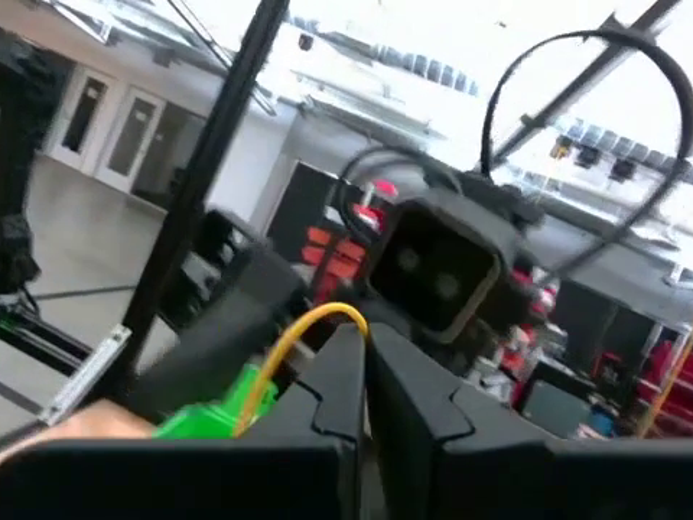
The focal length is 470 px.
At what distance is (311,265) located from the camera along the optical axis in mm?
2727

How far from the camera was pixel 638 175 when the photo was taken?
419.6 centimetres

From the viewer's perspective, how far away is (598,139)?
388.2cm

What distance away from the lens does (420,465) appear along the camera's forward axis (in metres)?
0.07

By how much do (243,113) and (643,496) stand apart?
66.1 cm

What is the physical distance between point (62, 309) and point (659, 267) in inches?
195.23

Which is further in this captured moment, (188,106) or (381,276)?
(188,106)

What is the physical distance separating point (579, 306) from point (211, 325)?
478.3cm

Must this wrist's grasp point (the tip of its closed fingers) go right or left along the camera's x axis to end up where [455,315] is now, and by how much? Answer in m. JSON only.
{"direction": "right", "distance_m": 0.038}

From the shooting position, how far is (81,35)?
15.369 ft

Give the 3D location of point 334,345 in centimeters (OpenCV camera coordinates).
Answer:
(-0.3, 1.7, 9.0)

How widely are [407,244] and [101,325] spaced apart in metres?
3.05

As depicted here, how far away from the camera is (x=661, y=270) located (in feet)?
14.63

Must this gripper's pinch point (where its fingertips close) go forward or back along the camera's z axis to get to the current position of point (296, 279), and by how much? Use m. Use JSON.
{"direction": "forward", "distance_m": 0.066}

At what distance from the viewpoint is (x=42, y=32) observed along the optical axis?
15.309ft

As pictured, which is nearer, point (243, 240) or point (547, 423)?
point (243, 240)

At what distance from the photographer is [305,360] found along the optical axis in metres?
0.18

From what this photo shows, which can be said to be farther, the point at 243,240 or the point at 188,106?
the point at 188,106

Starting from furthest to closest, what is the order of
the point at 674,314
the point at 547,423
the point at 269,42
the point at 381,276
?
the point at 674,314 → the point at 547,423 → the point at 269,42 → the point at 381,276

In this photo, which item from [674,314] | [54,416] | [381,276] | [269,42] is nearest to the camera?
[381,276]

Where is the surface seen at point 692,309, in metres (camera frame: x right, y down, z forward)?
(3.148, 0.456, 4.407)

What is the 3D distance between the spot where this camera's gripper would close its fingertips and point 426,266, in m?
0.08

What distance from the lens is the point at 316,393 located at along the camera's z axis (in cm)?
6.9

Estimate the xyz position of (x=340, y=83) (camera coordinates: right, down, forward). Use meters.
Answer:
(-0.072, -1.726, 4.525)

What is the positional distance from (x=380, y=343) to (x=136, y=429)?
2.066 ft

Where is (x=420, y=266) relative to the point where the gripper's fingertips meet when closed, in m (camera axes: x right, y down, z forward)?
(0.025, -0.016, 0.073)

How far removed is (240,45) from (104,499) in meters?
0.67
